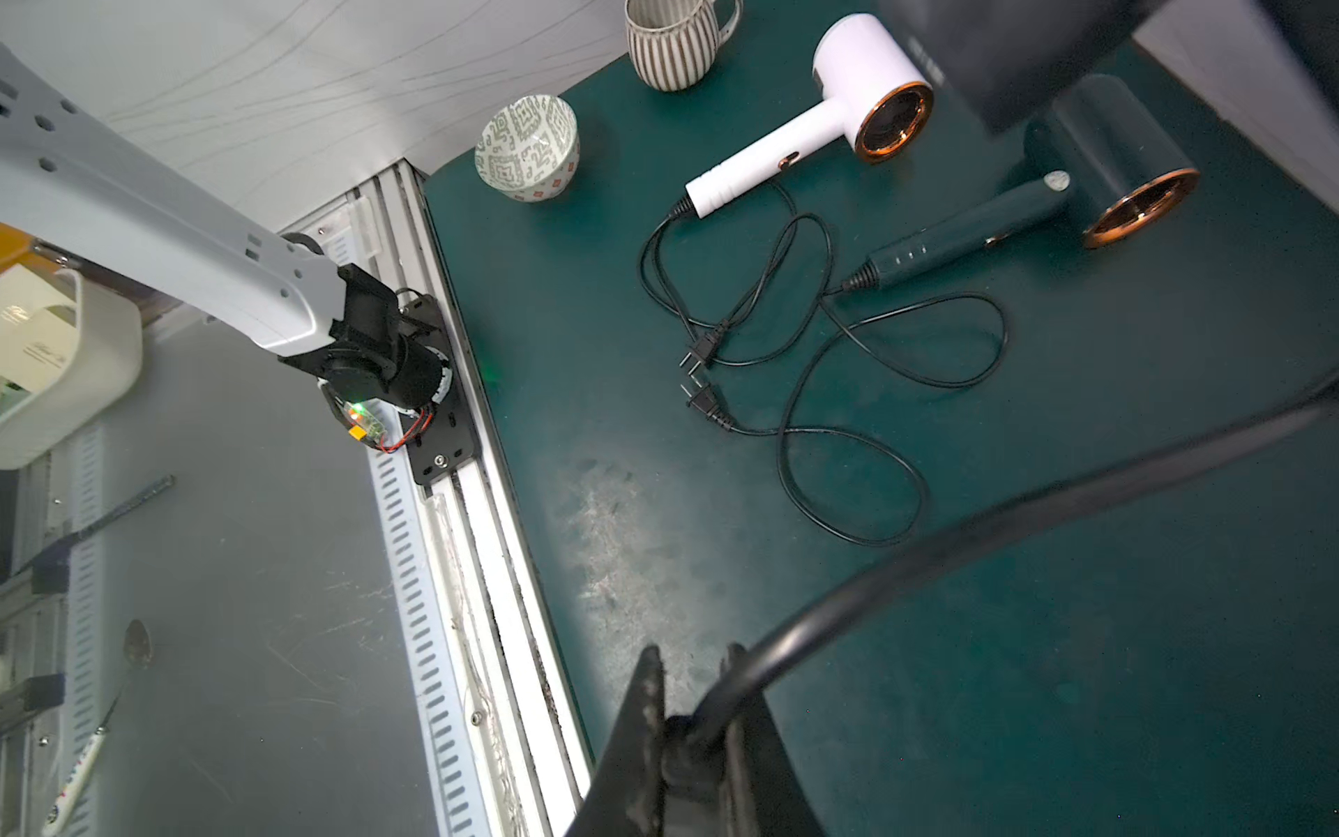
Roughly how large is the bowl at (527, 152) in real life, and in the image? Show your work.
Physical size ~ 11.6 cm
Edge pixels: (507, 194), (556, 97)
Size in the image = sqrt((556 - 507)**2 + (194 - 97)**2) = 109 px
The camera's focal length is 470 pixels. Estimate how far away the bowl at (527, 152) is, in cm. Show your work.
Depth = focal length * physical size / size in the image = 470 * 11.6 / 109 = 50.0 cm
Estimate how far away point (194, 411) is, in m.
0.578
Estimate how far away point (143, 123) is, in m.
0.493
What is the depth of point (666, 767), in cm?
7.9
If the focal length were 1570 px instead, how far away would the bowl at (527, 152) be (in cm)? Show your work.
Depth = focal length * physical size / size in the image = 1570 * 11.6 / 109 = 167.1 cm
